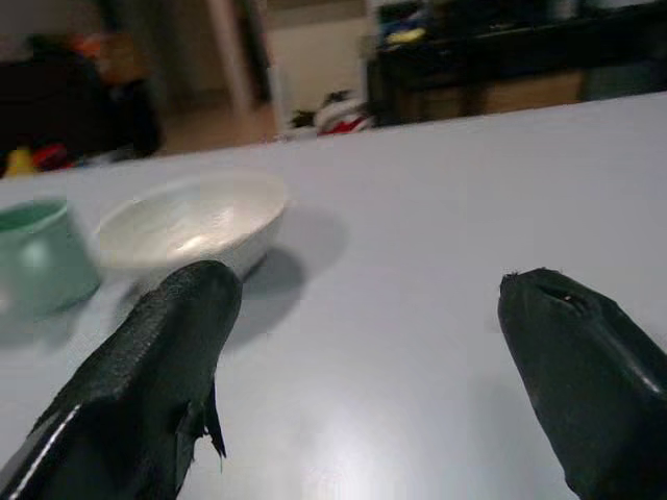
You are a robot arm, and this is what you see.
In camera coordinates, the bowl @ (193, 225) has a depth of 39.6 centimeters.
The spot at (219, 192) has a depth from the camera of 40.4 centimeters.
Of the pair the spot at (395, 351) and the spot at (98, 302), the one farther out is the spot at (98, 302).
